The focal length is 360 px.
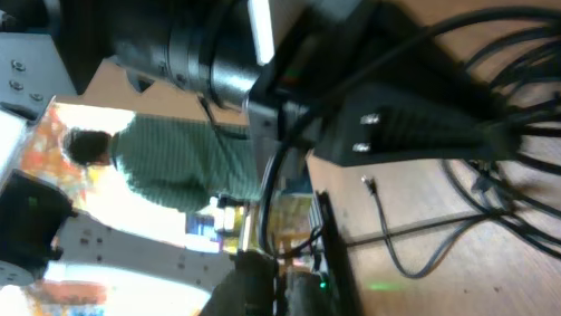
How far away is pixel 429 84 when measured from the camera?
140mm

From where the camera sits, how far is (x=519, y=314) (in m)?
0.210

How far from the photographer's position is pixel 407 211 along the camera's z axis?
0.351m

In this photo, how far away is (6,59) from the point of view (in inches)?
6.77

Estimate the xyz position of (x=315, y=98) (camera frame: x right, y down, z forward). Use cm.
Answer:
(1.2, -2.1, 12.9)

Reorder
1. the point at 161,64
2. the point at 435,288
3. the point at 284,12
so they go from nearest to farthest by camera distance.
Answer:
the point at 284,12
the point at 161,64
the point at 435,288

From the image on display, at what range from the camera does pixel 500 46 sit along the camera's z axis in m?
0.246

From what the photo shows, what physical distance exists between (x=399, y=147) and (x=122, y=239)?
1.106 feet

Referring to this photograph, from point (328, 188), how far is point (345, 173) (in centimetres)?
9.0

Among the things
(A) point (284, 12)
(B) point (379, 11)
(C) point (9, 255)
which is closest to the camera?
(A) point (284, 12)

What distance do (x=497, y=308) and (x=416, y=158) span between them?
0.458 ft

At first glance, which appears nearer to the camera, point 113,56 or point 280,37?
point 280,37

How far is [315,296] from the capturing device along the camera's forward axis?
0.077m

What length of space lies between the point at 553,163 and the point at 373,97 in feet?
0.424

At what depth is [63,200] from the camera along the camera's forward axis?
1.242ft

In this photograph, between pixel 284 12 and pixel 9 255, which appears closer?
pixel 284 12

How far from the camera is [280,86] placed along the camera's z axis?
13.1cm

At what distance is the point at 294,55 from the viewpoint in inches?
5.36

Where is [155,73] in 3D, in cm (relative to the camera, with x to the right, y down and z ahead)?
(-6.3, -4.3, 18.1)

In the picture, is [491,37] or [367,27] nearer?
[367,27]

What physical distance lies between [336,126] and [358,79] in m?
0.024

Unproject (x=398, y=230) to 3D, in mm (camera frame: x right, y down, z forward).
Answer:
(118, 73, 365)

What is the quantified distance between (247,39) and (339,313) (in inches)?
15.37
